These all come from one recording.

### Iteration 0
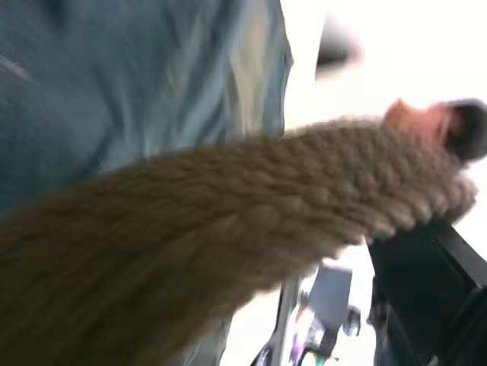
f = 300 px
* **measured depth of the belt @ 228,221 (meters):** 0.068
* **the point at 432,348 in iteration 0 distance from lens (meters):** 0.066
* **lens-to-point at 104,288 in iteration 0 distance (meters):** 0.061

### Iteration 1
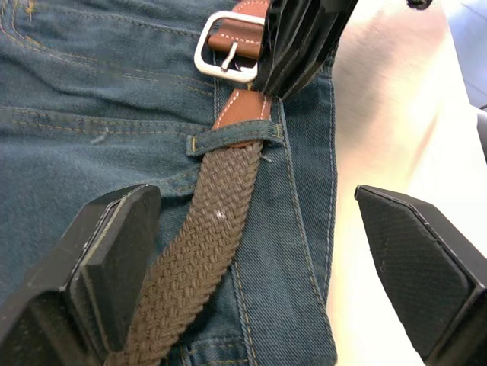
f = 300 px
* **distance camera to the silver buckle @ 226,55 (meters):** 0.170
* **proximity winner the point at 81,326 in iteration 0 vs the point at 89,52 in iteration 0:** point at 81,326 in iteration 0
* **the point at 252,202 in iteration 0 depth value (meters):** 0.070
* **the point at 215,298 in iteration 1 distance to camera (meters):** 0.120
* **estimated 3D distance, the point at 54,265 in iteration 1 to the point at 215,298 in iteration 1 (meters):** 0.075
